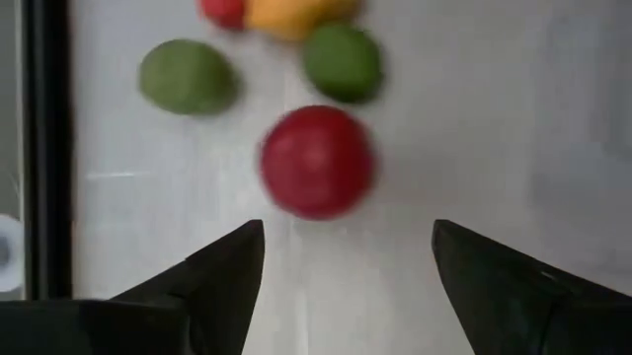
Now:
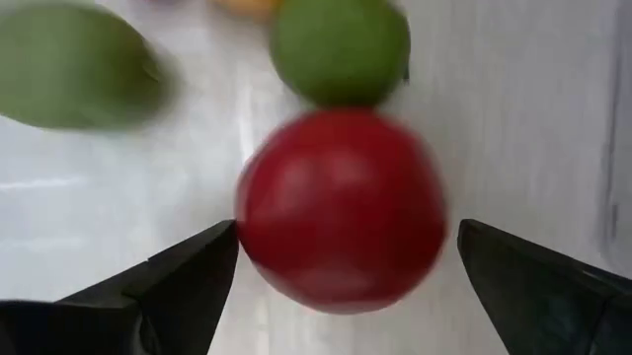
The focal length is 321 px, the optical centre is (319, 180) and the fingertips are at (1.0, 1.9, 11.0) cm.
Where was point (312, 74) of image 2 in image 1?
[325, 80]
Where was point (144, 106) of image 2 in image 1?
[225, 99]
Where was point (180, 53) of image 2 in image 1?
[247, 66]
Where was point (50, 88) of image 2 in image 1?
[179, 89]
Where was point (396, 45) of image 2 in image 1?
[372, 65]
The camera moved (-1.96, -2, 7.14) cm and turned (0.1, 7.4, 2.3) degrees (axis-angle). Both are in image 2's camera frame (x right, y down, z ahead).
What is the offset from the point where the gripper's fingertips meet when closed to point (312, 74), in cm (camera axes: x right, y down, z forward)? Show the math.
In image 1: (325, 80)
Lens distortion: small
With the camera's turn undone = (325, 80) rotated by (-0.1, -7.4, -2.3) degrees = (279, 81)
Disparity in x = 279 - 312 = -33 px
Pixels from centre = 279 - 319 = -40 px
Depth = (focal length * move right - pixels from centre * move ahead) / disparity = (321 * (-1.96) - (-40) * 7.14) / (-33) = (-629.16 - (-285.6)) / (-33) = -343.56 / (-33) = 10.4 cm
Right of the camera = (x - centre x) * depth / focal length = (312 - 319) * 10.4 / 321 = -0.2 cm
Down from the camera = (y - centre y) * depth / focal length = (74 - 180) * 10.4 / 321 = -3.4 cm
Offset = (right, down, depth) - fingertips = (-0.2, -3.4, 10.4) - (1.0, 1.9, 11.0) = (-1.2, -5.3, -0.6) cm
Between the fingers? no
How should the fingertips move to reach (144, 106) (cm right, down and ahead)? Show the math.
In image 1: (225, 99)
Lens distortion: small
With the camera's turn undone = (225, 99) rotated by (-0.1, -7.4, -2.3) degrees = (175, 101)
Disparity in x = 175 - 144 = 31 px
Pixels from centre = 175 - 319 = -144 px
Depth = (focal length * move right - pixels from centre * move ahead) / disparity = (321 * (-1.96) - (-144) * 7.14) / 31 = (-629.16 - (-1028.16)) / 31 = 399 / 31 = 12.9 cm
Right of the camera = (x - centre x) * depth / focal length = (144 - 319) * 12.9 / 321 = -7.0 cm
Down from the camera = (y - centre y) * depth / focal length = (106 - 180) * 12.9 / 321 = -3.0 cm
Offset = (right, down, depth) - fingertips = (-7.0, -3.0, 12.9) - (1.0, 1.9, 11.0) = (-8.0, -4.9, 1.9) cm
Between the fingers? no
